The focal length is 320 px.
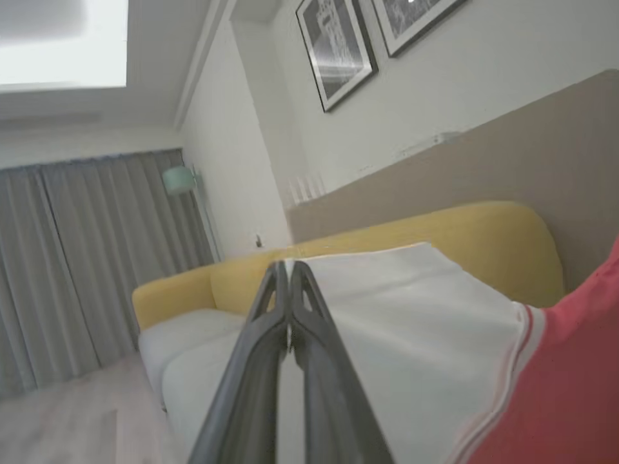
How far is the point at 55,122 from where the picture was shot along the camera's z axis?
2629 mm

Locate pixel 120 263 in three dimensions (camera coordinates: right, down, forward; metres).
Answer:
(-1.895, 0.312, 2.998)

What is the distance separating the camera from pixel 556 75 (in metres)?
0.96

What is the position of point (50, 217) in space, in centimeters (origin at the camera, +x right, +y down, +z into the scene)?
(-242.9, -14.2, 274.8)

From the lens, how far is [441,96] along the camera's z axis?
1.26m

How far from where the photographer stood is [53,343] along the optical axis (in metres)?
2.60

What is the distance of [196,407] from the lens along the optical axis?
80.7 centimetres

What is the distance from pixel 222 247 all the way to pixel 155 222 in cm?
81.3

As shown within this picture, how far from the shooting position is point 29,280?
259.0 centimetres

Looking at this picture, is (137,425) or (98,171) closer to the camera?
(137,425)

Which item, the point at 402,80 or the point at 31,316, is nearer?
the point at 402,80

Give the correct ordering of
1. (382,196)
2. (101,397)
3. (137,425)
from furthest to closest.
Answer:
(101,397), (137,425), (382,196)

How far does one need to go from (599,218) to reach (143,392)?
2.34 metres

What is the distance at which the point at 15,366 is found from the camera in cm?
243.4

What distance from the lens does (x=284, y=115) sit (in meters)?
2.02

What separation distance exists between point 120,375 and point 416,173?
8.478ft

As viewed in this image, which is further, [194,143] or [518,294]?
[194,143]

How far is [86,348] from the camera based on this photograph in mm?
2715

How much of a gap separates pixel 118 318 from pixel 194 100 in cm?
219.3

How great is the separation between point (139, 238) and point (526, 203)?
10.651 feet

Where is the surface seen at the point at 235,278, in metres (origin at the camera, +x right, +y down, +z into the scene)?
(-0.476, 0.297, 1.987)

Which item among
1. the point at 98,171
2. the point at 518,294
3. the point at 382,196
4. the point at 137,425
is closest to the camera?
the point at 518,294

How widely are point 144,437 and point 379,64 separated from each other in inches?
79.62
